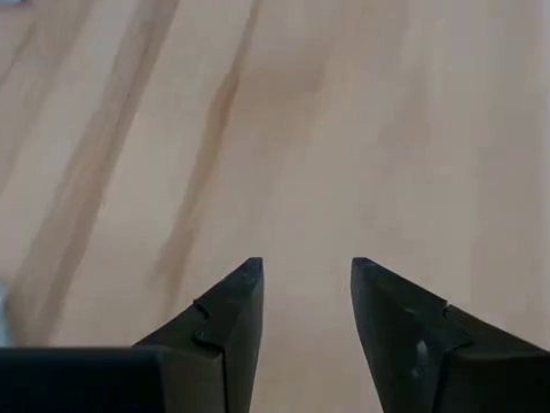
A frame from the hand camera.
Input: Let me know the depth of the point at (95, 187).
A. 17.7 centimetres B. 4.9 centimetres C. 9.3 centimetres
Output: A. 17.7 centimetres
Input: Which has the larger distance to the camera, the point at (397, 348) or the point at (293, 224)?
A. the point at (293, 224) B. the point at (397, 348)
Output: A. the point at (293, 224)
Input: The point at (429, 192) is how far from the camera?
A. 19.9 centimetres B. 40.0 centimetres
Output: A. 19.9 centimetres
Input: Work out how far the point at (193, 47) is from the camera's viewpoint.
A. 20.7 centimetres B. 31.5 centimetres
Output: A. 20.7 centimetres
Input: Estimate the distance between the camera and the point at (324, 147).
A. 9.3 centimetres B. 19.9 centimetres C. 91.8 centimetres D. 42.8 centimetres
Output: B. 19.9 centimetres
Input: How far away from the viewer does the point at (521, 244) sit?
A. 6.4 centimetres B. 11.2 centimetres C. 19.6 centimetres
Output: C. 19.6 centimetres
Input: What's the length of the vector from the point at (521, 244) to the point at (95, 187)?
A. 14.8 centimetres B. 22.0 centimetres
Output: B. 22.0 centimetres
